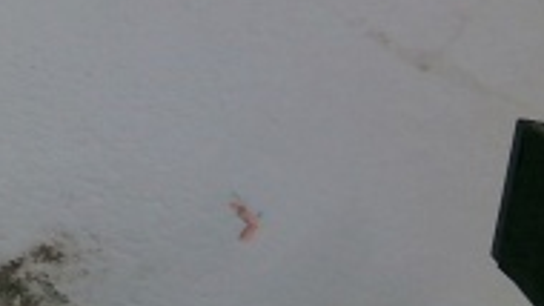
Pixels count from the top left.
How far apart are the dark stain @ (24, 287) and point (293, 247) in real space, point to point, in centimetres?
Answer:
about 6.6 centimetres
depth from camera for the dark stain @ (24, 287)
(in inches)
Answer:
about 5.2 inches
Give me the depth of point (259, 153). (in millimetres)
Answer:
about 175 millimetres
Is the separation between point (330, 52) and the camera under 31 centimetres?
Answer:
yes
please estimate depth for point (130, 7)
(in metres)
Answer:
about 0.198 metres
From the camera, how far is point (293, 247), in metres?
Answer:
about 0.160 metres
